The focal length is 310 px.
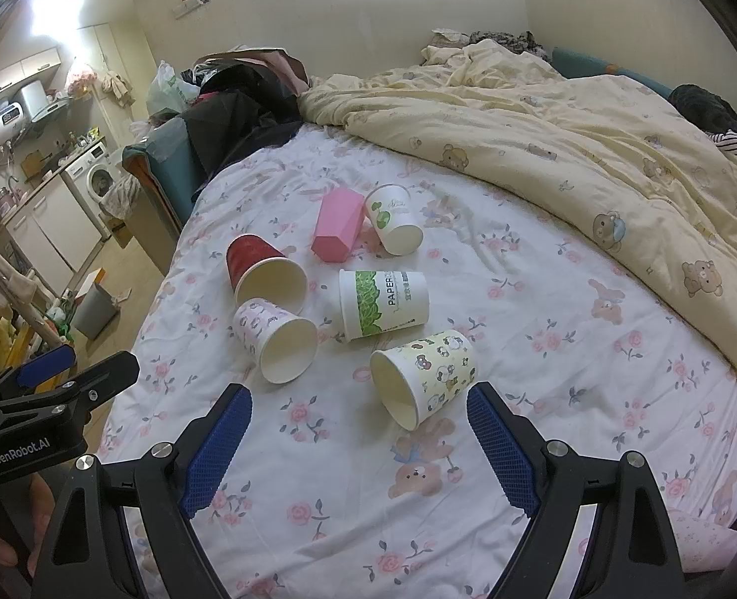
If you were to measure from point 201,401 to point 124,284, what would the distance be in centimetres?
165.3

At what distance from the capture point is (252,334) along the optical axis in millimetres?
268

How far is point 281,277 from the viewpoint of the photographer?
12.60 inches

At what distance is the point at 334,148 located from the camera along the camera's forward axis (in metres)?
0.674

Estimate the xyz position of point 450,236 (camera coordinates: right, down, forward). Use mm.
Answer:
(113, -87, 405)

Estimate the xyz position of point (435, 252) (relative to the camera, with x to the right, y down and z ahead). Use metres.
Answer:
(0.088, -0.061, 0.391)

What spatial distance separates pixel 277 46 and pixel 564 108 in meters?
1.363

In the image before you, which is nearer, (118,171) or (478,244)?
(478,244)

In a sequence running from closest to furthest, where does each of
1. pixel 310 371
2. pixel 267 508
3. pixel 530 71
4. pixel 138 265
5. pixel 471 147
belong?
pixel 267 508 → pixel 310 371 → pixel 471 147 → pixel 530 71 → pixel 138 265

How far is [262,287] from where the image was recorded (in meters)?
0.311

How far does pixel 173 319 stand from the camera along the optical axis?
1.186 feet

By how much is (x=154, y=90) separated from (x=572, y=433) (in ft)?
4.921

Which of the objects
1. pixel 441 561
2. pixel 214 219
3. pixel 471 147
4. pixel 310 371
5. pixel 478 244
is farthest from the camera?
pixel 214 219

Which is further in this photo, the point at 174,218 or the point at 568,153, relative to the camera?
the point at 174,218

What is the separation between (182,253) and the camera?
1.545ft

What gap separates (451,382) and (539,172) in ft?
1.122

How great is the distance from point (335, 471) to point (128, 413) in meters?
0.262

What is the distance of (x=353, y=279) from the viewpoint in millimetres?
288

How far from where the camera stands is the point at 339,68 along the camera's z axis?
1.242 meters

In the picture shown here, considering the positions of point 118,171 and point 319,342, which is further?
point 118,171

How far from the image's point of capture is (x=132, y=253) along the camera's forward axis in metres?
1.583

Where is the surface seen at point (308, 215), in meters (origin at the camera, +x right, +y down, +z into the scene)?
(-0.098, -0.137, 0.484)

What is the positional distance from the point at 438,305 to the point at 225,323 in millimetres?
260
